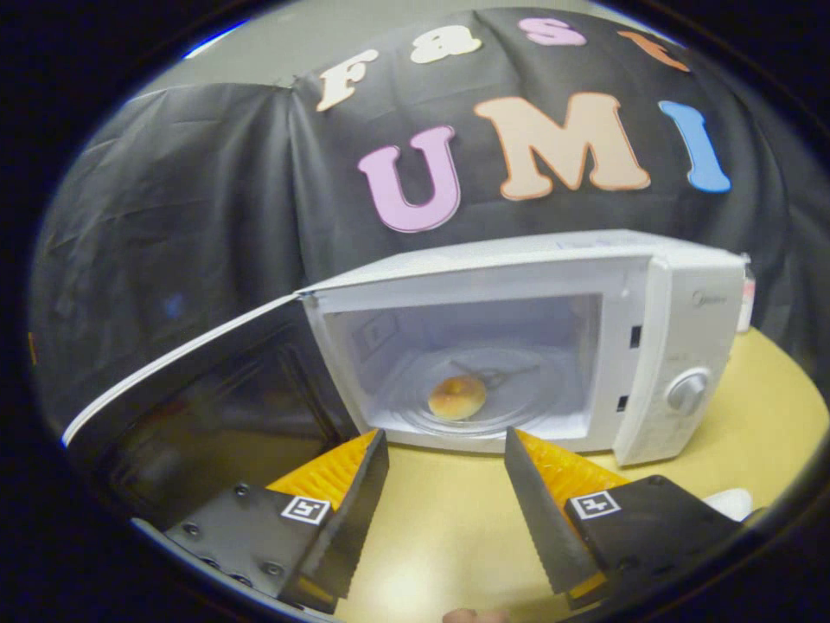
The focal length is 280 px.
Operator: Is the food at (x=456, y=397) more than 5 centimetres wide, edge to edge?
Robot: yes
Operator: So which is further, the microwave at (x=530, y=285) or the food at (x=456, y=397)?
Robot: food
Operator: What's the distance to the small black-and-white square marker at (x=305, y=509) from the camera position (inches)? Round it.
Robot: 2
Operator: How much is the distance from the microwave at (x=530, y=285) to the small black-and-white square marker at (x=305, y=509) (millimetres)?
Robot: 215
